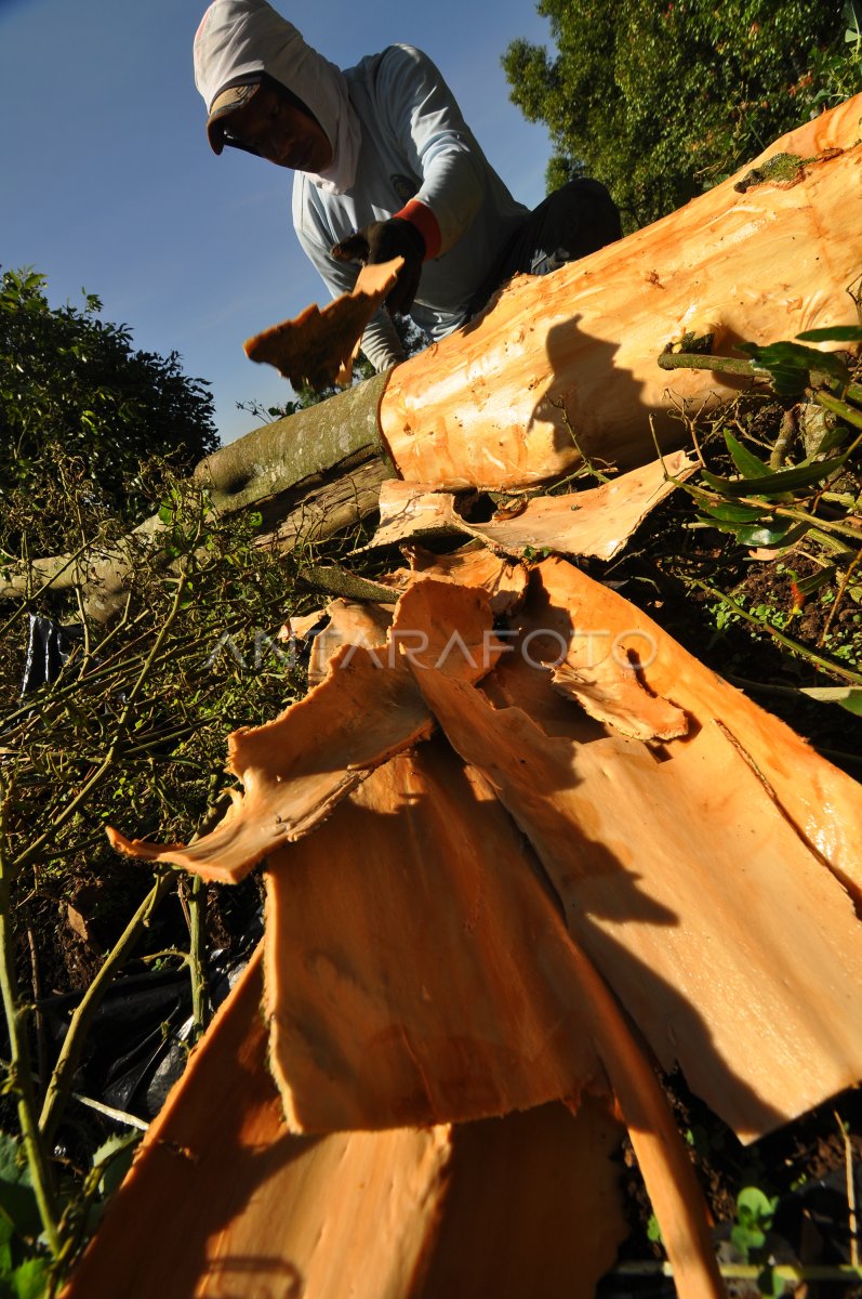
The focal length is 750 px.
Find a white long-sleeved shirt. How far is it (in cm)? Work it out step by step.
Position in the image: (402, 173)
Opposite edges: (397, 46), (432, 337)
Span in the image = sqrt((432 - 397)^2 + (337 - 46)^2) = 293 px
Real span ≈ 65.3 cm
Depth = focal length * real span / span in the image = 750 * 65.3 / 293 = 167.2 cm
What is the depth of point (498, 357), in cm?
116.3
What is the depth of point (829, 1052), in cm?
56.6
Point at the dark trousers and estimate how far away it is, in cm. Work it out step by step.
Position in the image: (556, 235)
Opposite edges: (471, 304), (610, 196)
Span in the image = sqrt((610 - 471)^2 + (304 - 196)^2) = 176 px
Real span ≈ 35.5 cm
Depth = focal length * real span / span in the image = 750 * 35.5 / 176 = 151.3 cm
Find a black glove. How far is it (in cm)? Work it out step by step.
Position in the image: (386, 251)
Opposite edges: (365, 227), (416, 287)
Span in the image = sqrt((416 - 365)^2 + (287 - 227)^2) = 79 px
Real span ≈ 14.2 cm
Depth = focal length * real span / span in the image = 750 * 14.2 / 79 = 134.8 cm
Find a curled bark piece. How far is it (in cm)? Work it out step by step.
Position in the image: (416, 960)
Opposite edges: (416, 668), (440, 1119)
Span in the image = sqrt((440 - 416)^2 + (1119 - 668)^2) = 452 px
Real span ≈ 36.6 cm
Depth = focal length * real span / span in the image = 750 * 36.6 / 452 = 60.7 cm
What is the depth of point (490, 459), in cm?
119.0
